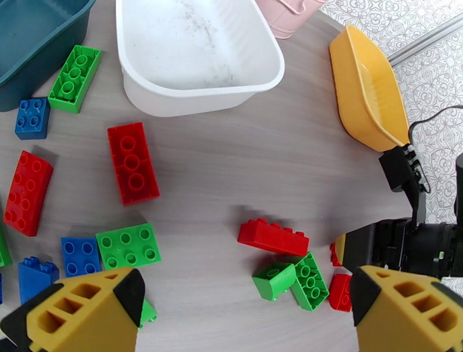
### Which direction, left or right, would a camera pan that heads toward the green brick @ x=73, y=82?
left

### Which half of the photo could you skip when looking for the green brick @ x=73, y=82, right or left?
right

